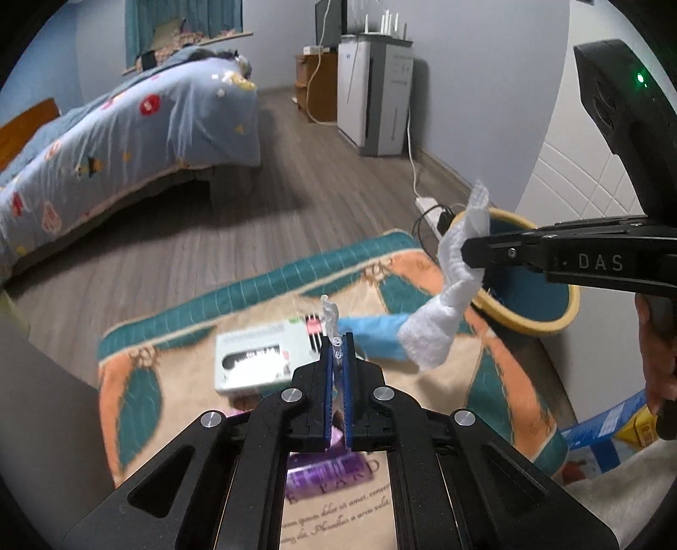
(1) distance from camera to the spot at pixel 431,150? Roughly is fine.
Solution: The camera is 103 centimetres from the spot at pixel 431,150.
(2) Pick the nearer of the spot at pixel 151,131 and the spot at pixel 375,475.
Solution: The spot at pixel 375,475 is closer.
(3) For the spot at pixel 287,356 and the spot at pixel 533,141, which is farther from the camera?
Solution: The spot at pixel 533,141 is the farther one.
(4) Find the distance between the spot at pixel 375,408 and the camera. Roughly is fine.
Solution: The depth is 8 centimetres.
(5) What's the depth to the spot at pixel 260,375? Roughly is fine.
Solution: 23 centimetres.
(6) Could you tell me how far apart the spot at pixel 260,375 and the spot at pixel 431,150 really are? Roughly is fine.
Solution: 116 centimetres or so.
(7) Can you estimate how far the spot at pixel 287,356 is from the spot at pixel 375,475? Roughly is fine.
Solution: My estimate is 15 centimetres.
